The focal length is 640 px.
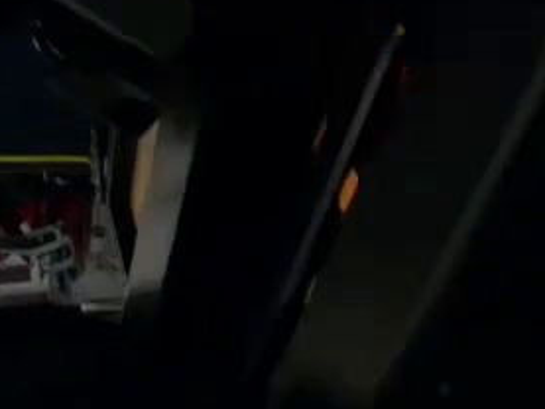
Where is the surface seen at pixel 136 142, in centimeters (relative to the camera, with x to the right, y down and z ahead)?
(-11.5, -5.2, 57.4)

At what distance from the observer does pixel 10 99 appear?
1.31m

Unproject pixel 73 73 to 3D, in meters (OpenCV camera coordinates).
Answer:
(-0.063, -0.041, 0.217)

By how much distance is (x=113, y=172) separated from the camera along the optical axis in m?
0.60

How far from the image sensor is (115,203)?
23.89 inches

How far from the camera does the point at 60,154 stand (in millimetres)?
1457

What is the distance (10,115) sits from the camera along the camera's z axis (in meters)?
1.34

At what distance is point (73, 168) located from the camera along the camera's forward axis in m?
1.51

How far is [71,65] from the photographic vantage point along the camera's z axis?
8.47 inches

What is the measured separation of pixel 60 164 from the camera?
1.48 metres

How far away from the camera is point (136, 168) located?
0.58m
